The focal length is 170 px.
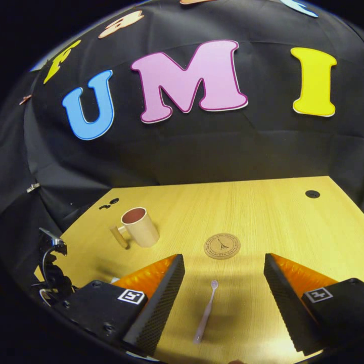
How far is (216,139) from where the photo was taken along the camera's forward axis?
0.55 metres

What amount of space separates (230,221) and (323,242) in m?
0.27

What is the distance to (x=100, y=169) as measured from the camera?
0.80m

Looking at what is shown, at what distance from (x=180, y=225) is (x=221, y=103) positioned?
44.9 centimetres

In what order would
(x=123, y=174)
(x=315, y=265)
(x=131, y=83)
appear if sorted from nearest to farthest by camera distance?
(x=315, y=265)
(x=131, y=83)
(x=123, y=174)

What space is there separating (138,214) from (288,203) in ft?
1.49

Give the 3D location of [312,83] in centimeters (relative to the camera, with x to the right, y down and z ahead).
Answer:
(38.9, -37.8, 30.5)

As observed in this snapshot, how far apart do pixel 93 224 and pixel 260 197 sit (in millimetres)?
661

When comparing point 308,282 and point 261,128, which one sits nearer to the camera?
point 308,282

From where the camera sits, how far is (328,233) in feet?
0.87

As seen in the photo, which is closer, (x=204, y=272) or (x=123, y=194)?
(x=204, y=272)

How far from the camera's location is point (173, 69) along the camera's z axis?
40.2 centimetres

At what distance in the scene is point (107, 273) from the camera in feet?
1.12

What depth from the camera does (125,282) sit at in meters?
0.09

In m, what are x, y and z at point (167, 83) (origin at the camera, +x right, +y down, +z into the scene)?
(-0.069, -0.355, 0.440)

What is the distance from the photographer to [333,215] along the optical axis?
0.30m

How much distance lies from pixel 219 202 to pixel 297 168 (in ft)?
1.14

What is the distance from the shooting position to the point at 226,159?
0.59 metres

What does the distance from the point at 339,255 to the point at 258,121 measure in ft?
1.67

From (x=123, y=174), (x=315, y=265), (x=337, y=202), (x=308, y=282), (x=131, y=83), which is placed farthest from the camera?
(x=123, y=174)

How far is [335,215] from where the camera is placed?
0.989 feet

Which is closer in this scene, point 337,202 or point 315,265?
point 315,265

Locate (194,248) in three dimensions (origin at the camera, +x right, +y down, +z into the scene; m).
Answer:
(0.025, 0.186, 0.375)
